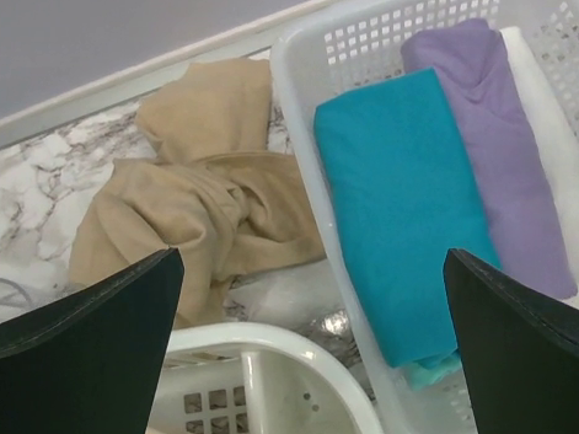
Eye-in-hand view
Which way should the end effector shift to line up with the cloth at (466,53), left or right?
right
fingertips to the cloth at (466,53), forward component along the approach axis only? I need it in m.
0.26 m
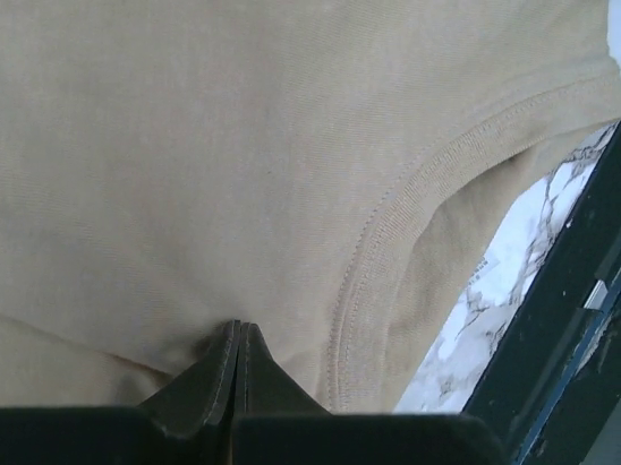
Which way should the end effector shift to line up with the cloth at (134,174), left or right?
left
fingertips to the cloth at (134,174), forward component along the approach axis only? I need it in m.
0.02 m
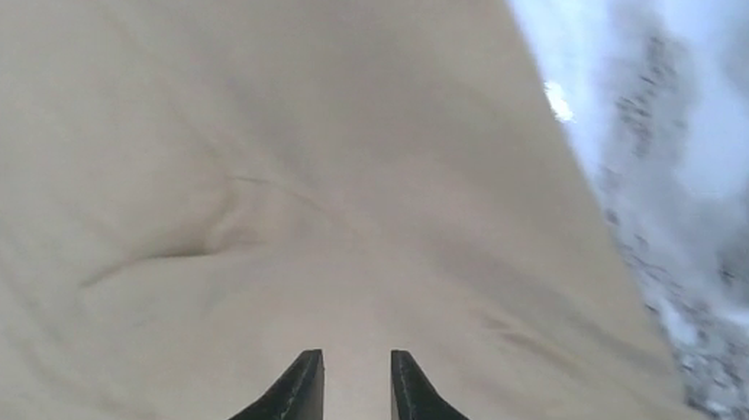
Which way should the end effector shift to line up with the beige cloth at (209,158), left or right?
left
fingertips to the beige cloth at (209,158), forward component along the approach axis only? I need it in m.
0.09 m
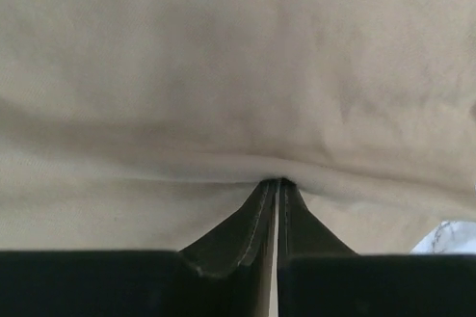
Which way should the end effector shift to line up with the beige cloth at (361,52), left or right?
right
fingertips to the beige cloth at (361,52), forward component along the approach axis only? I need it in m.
0.03 m
